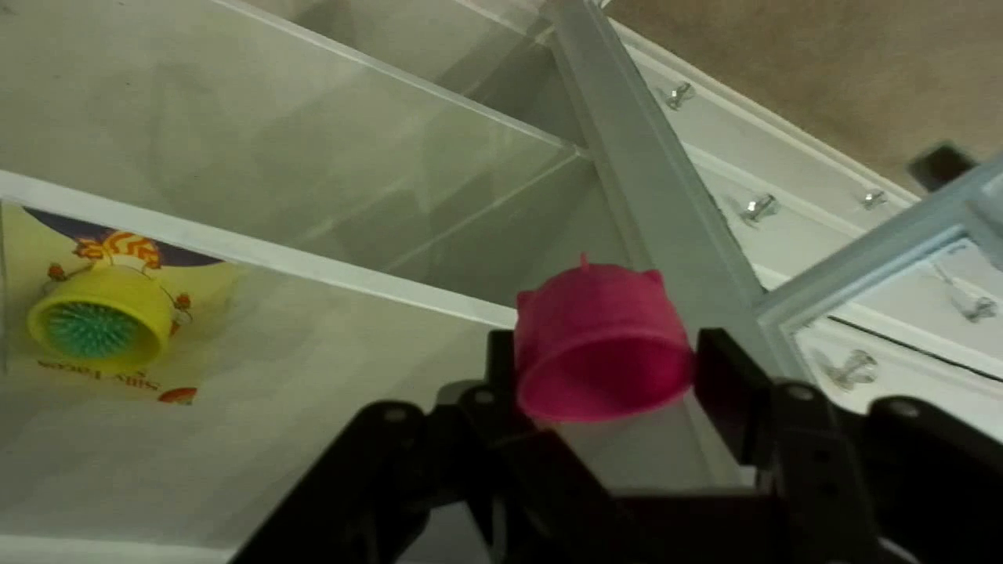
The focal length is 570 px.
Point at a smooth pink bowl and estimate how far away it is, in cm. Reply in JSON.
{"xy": [604, 355], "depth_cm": 18.5}
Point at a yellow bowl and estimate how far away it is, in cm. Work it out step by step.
Location: (113, 287)
Opposite edges: (90, 368), (110, 266)
Apparent size = sqrt((110 - 90)^2 + (368 - 266)^2) = 104 px
True size: about 5.6 cm
Distance from the camera = focal length * true size / apparent size = 570 * 5.6 / 104 = 30.7 cm
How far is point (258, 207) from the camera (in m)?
0.619
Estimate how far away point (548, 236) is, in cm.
69.5
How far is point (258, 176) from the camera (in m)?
0.593
